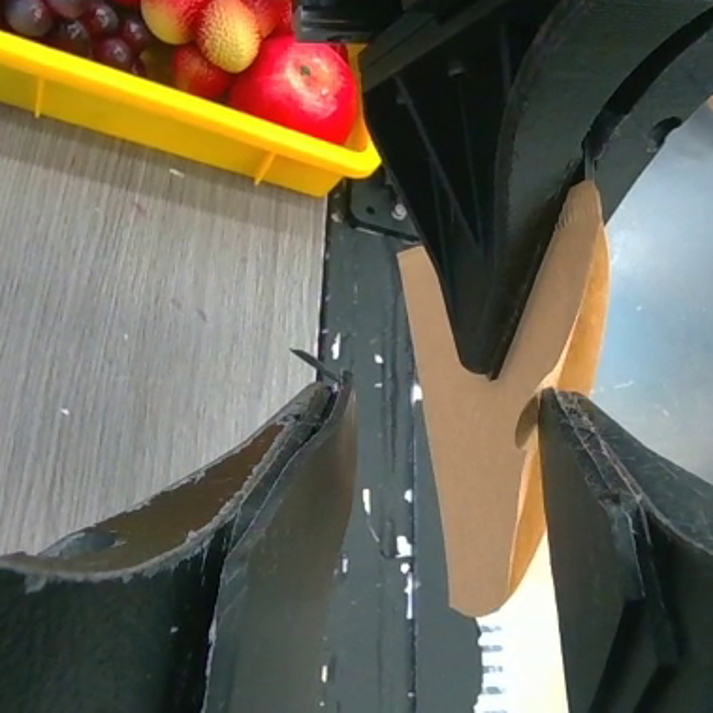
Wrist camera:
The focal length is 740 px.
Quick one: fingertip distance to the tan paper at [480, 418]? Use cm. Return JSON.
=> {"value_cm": 4.6}
